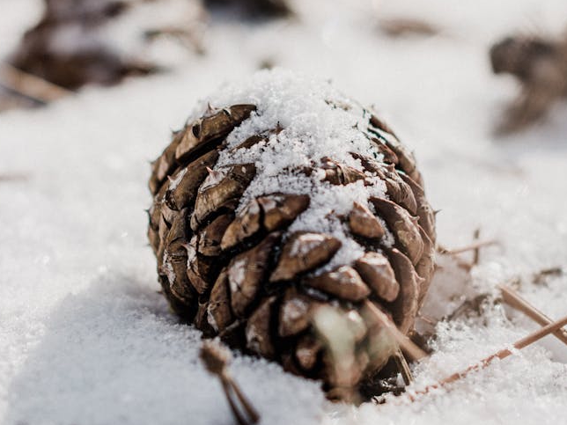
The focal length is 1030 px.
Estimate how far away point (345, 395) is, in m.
0.18
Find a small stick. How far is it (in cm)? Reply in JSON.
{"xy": [500, 354], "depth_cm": 19.9}
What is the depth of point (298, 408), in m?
0.18
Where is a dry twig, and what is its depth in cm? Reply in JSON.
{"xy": [228, 383], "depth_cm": 17.3}
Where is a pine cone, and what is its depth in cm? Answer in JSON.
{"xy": [294, 230], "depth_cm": 18.6}
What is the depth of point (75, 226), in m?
0.25
